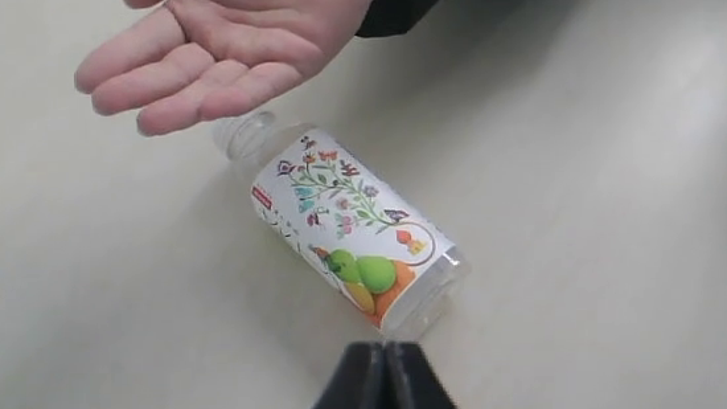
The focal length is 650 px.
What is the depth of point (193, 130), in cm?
45.8
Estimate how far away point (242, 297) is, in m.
0.41
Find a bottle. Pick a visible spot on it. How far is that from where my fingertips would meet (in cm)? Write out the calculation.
Where the fingertips would meet: at (392, 390), depth ≈ 12.0 cm
Bottle: at (376, 249), depth ≈ 35.2 cm
Forward = object depth − fingertip depth = 35.2 − 12.0 = 23.2 cm
Right of the fingertips ≈ -0.6 cm
Down from the fingertips ≈ -1.4 cm
Distance = √(forward² + right² + down²) = √(23.2² + (-0.6)² + (-1.4)²) = 23.2 cm
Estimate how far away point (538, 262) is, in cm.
41.5
